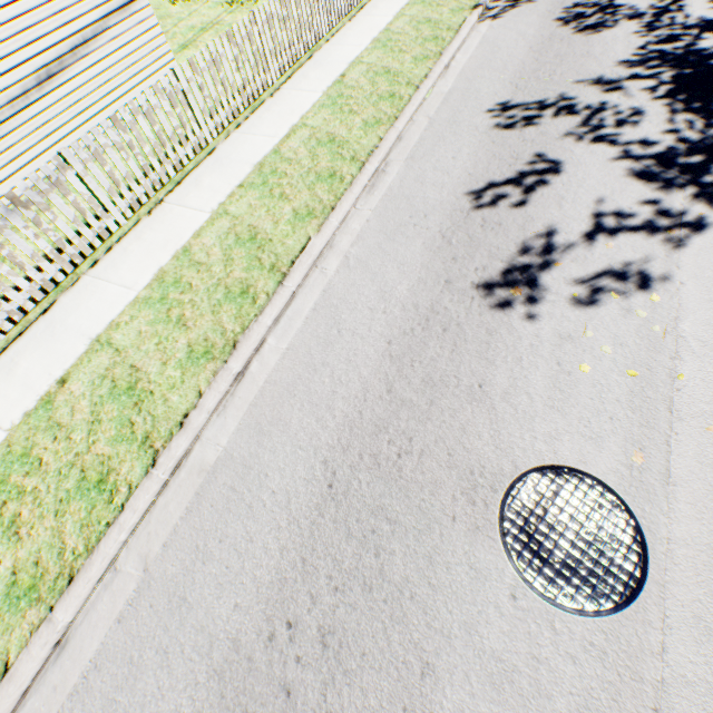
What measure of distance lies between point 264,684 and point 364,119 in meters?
8.13

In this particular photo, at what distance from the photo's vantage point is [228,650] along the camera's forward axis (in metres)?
2.92

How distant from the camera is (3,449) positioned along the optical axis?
4023 millimetres

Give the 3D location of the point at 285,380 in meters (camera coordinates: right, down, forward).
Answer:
(-0.83, 0.28, 4.17)

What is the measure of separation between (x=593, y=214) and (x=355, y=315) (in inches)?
141

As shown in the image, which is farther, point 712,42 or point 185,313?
point 712,42

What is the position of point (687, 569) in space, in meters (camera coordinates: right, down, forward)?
(2.62, 1.68, 2.81)

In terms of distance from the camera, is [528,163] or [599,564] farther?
[528,163]

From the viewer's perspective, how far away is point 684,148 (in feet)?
17.6

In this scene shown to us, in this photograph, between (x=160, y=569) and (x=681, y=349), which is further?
(x=681, y=349)

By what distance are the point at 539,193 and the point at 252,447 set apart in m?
5.30

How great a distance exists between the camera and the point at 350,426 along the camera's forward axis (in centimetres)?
378

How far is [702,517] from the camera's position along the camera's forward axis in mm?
2979

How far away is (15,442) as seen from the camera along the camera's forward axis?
13.3ft

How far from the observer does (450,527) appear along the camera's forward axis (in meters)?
3.17

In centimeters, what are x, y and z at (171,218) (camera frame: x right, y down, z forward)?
(-307, -228, 590)

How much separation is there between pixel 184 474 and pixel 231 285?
2.50 m

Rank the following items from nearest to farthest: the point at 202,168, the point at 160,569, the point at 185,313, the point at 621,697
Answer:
the point at 621,697, the point at 160,569, the point at 185,313, the point at 202,168

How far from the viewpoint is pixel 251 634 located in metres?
2.96

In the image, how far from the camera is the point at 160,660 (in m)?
2.95

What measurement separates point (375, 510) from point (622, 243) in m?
4.52

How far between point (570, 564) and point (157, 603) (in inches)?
140

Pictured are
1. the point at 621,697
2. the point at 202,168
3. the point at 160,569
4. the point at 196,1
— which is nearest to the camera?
the point at 621,697
